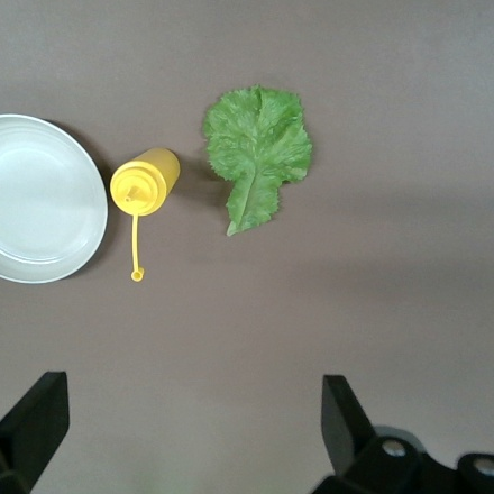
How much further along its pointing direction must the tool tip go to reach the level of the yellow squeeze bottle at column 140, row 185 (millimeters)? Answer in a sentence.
Along the gripper's pointing direction, the yellow squeeze bottle at column 140, row 185 lies ahead of the fingertips by 203 millimeters.
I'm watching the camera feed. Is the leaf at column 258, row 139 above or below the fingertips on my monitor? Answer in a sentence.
The leaf at column 258, row 139 appears above the fingertips in the shot.
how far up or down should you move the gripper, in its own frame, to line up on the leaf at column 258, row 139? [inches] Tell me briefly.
You'd move 4.6 inches up.
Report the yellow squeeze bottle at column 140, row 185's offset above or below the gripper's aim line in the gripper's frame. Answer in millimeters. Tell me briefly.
It's 70 millimeters up in the gripper's frame.
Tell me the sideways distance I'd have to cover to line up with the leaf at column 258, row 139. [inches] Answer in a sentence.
The sideways correction needed to align the end effector with the leaf at column 258, row 139 is 1.9 inches right.
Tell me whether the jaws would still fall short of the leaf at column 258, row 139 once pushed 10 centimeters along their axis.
yes
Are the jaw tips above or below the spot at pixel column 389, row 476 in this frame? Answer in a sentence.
The jaw tips appear above the spot at pixel column 389, row 476 in the frame.
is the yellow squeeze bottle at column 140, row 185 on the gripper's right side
no
